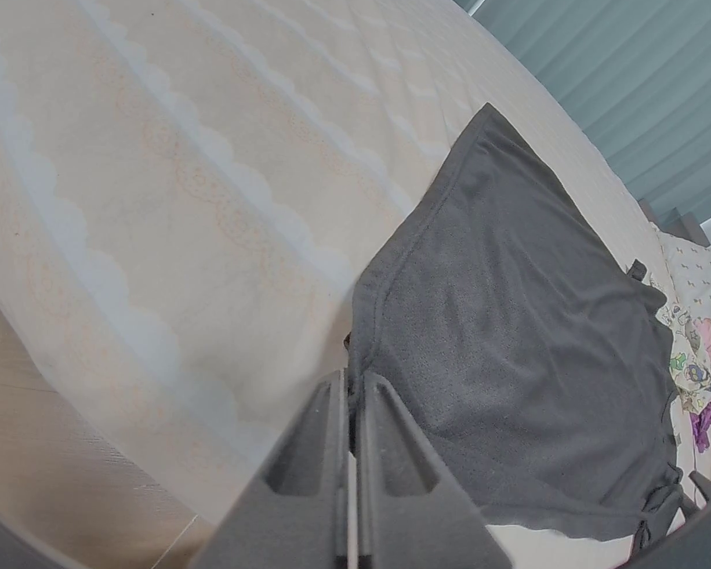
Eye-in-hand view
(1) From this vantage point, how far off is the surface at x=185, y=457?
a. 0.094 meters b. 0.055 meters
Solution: a
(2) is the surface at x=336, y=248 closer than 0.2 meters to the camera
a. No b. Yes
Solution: b
